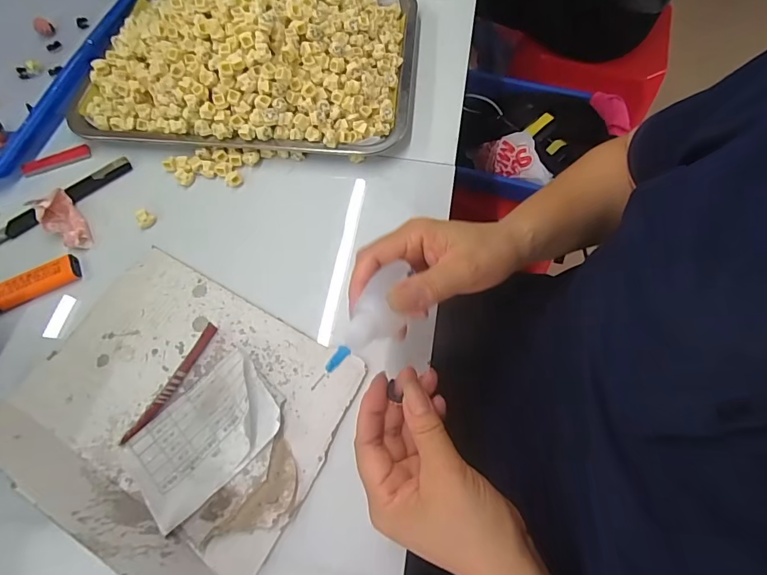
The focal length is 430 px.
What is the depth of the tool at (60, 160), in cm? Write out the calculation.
Opposite edges: (22, 172), (90, 149)
Physical size across the view ≈ 7.4 cm
Apparent size = sqrt((90 - 22)^2 + (172 - 149)^2) = 72 px
Distance = focal length * physical size / apparent size = 430 * 7.4 / 72 = 44.2 cm
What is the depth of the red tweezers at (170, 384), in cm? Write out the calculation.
Opposite edges: (214, 325), (124, 444)
Physical size across the view ≈ 11.7 cm
Apparent size = sqrt((214 - 124)^2 + (444 - 325)^2) = 149 px
Distance = focal length * physical size / apparent size = 430 * 11.7 / 149 = 33.8 cm
